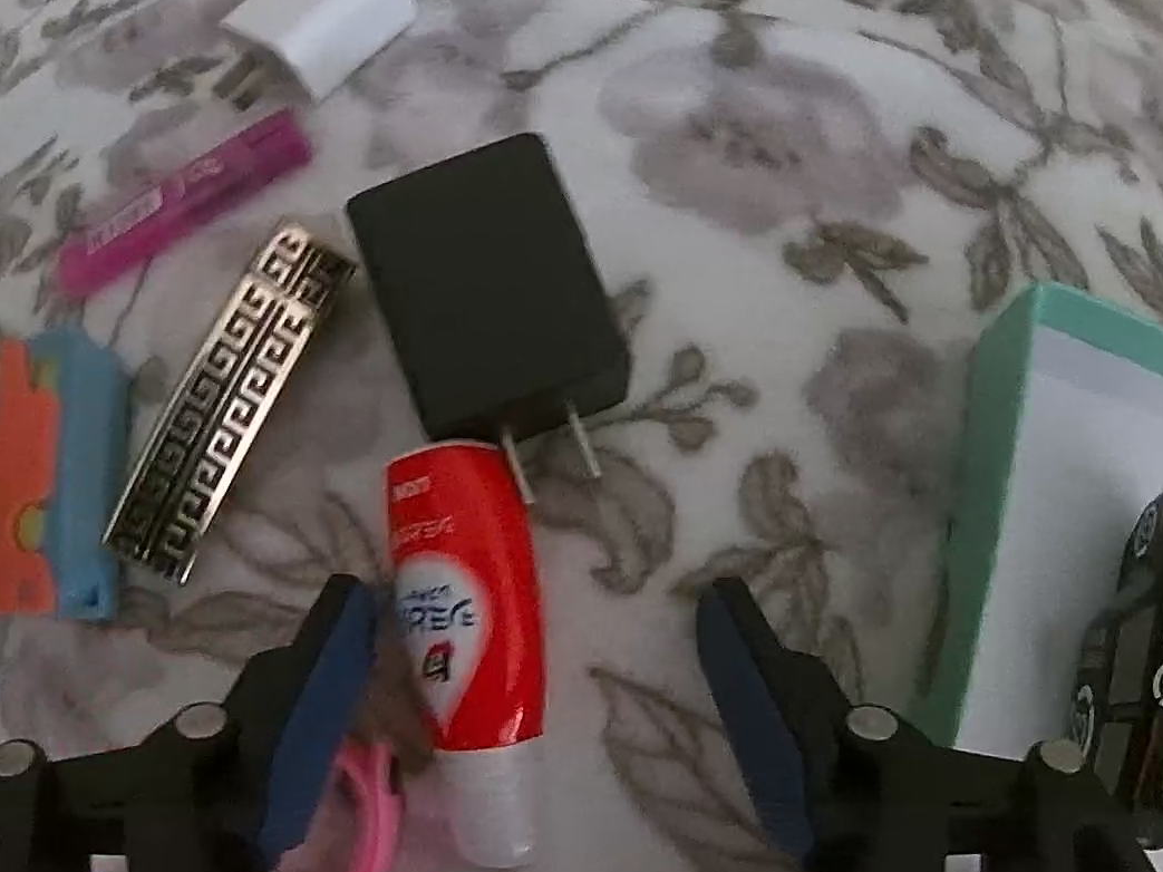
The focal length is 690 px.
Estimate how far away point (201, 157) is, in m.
0.166
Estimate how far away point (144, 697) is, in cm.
12.9
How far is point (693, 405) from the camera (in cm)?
13.7
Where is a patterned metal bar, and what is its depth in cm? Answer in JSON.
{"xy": [234, 379], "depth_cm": 13.4}
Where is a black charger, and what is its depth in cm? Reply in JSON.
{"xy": [494, 303], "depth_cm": 11.9}
